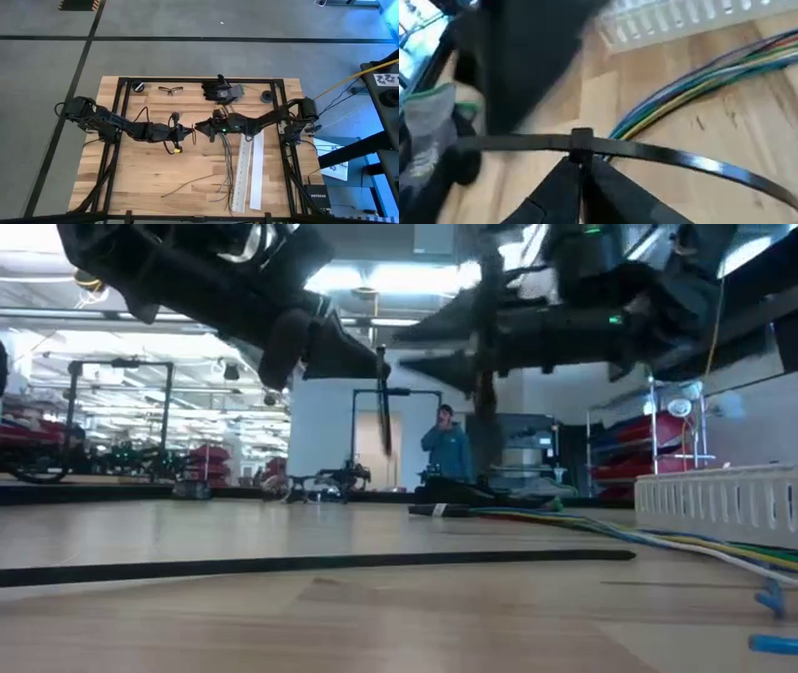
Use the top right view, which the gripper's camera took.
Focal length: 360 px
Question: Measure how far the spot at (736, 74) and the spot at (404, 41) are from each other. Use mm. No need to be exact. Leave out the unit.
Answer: 4206

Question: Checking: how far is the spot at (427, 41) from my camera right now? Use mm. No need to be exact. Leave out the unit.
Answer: 3584

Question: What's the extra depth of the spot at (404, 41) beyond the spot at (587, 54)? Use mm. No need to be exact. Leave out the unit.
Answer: 3327

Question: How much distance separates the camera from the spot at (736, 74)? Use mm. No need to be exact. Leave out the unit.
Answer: 303

